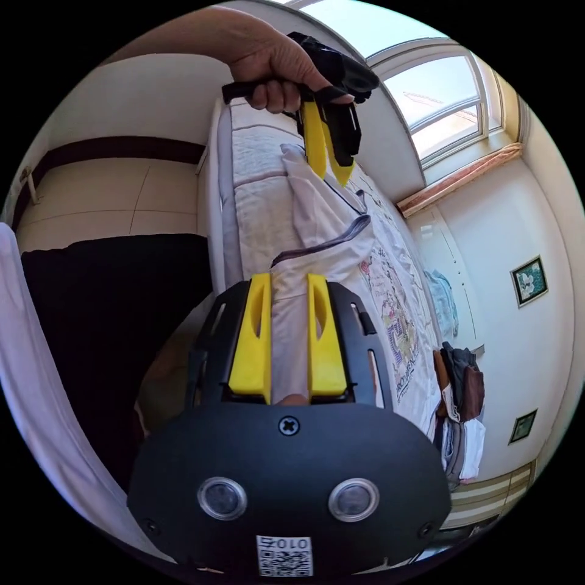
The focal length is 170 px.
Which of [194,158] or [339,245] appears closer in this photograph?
[339,245]

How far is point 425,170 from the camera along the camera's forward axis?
139.3 centimetres

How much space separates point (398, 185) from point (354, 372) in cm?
214.1

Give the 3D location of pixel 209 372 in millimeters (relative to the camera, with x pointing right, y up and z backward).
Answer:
(-36, -32, -64)

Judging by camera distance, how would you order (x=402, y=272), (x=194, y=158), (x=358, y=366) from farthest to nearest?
(x=194, y=158), (x=402, y=272), (x=358, y=366)

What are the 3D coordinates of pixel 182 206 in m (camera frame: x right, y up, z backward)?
(-0.587, 0.486, -0.718)

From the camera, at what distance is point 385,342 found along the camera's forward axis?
21.6 centimetres

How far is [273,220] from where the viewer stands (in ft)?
0.658

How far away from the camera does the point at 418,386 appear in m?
0.288

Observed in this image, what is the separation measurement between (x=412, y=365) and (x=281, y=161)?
43.2cm

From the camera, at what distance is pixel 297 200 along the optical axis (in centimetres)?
19.9

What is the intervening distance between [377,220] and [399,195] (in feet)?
5.789

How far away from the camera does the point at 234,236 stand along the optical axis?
212mm

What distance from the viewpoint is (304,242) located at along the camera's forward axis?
185mm

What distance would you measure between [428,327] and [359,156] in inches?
52.05

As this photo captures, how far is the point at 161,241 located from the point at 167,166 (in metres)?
1.005

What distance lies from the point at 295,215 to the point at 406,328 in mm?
292

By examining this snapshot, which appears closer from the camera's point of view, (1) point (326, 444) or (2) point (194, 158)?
(1) point (326, 444)

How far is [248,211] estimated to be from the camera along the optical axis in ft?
0.673

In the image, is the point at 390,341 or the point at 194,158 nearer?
the point at 390,341

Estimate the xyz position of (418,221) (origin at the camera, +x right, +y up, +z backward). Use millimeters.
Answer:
(1660, 1016, -1778)

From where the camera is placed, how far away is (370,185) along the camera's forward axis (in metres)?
0.812

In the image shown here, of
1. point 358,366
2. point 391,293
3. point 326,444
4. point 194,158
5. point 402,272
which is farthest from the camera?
point 194,158
